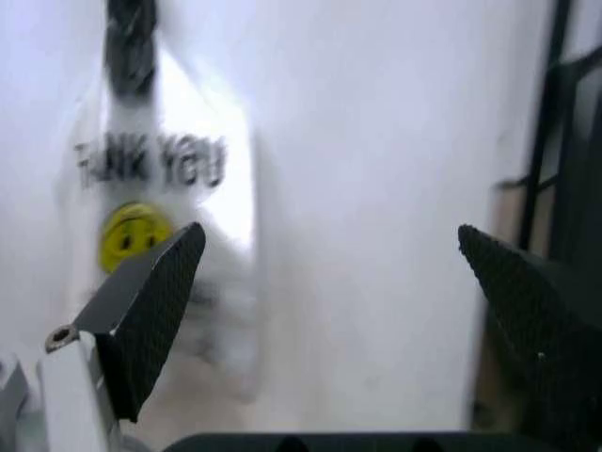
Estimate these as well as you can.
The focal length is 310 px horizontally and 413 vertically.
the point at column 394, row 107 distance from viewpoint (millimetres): 440
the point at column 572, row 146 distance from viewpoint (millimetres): 434
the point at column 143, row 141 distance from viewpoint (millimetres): 400
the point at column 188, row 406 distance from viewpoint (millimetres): 497
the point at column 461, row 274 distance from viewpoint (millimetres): 495
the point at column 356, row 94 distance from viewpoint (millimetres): 434
